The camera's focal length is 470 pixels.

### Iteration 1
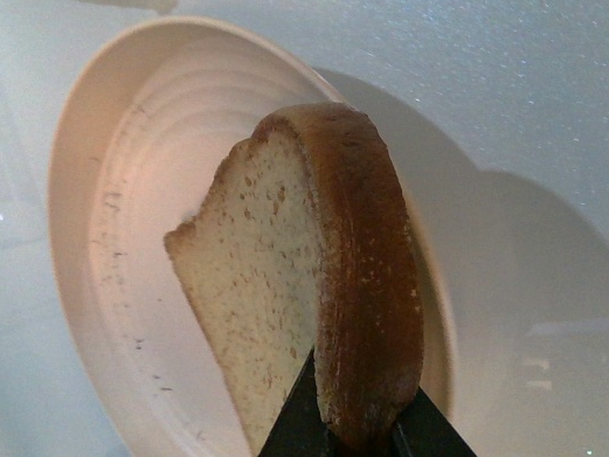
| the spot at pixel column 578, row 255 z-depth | 12.9 cm |
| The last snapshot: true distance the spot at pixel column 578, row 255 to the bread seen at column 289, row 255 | 8.1 cm |

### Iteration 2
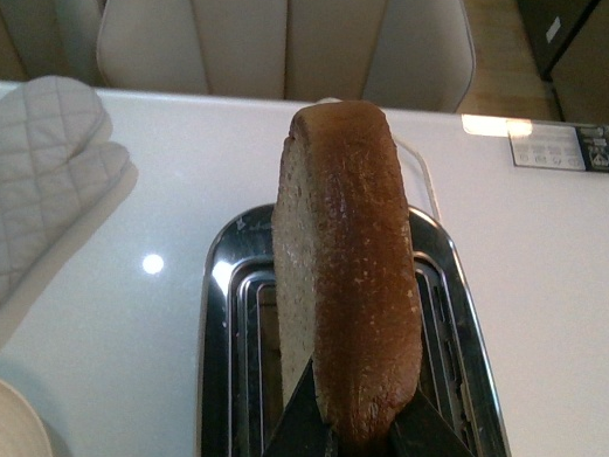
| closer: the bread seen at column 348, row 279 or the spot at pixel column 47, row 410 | the bread seen at column 348, row 279 |
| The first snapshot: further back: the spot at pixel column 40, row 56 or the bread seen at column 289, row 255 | the spot at pixel column 40, row 56 |
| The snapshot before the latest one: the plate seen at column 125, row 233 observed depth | 24.1 cm |
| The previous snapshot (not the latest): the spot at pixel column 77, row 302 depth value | 24.9 cm |
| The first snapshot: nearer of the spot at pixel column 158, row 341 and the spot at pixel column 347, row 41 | the spot at pixel column 347, row 41 |
